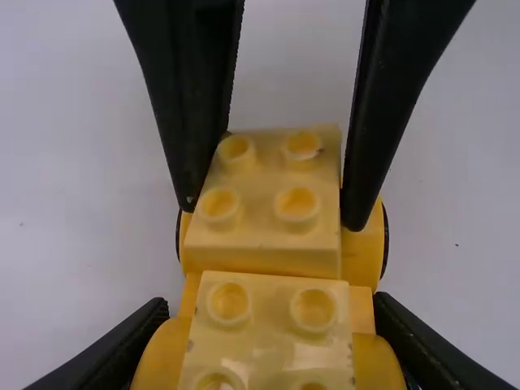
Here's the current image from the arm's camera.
Q: Please report the distance between the fingertips and the light yellow block at pixel [266, 332]. (in cm) No need to be exact. Format: JSON
A: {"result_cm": 4}
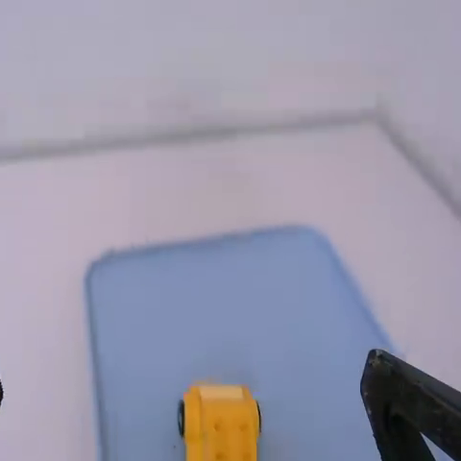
Q: Please report the distance between the fingertips and the yellow car. (in cm) No need to be exact. Format: JSON
A: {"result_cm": 19}
